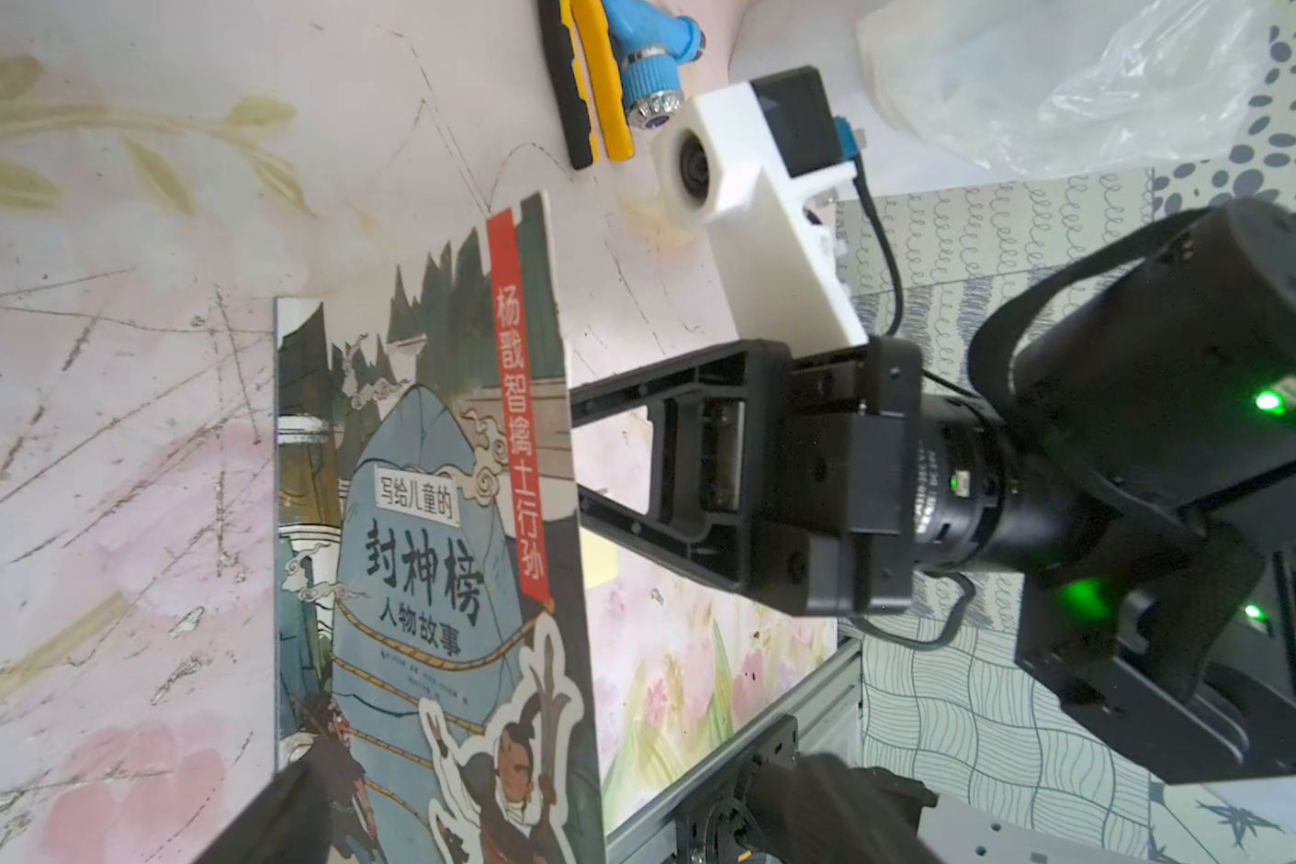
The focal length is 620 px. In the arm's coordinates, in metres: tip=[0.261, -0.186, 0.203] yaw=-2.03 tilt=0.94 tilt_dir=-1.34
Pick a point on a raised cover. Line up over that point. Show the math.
Raised cover: at (437, 575)
Where the gripper would land: (193, 622)
Error right in the image ≈ 0.031 m
Error up in the image ≈ 0.022 m
Image right, in the arm's axes = (cos(yaw), sin(yaw)) = (cos(-2.03), sin(-2.03)) = (-0.443, -0.896)
Image up, in the arm's axes = (-sin(yaw), cos(yaw)) = (0.896, -0.443)
Move = error right × image right + error up × image up = 0.031 × (-0.443, -0.896) + 0.022 × (0.896, -0.443) = (0.006, -0.038) m
New position = tip + move = (0.261, -0.186) + (0.006, -0.038) = (0.267, -0.224) m
Length of the move = √(0.006² + (-0.038)²) = 0.038 m
Lined up before the move (within 0.02 m)? 0.038 ≥ 0.02, so no
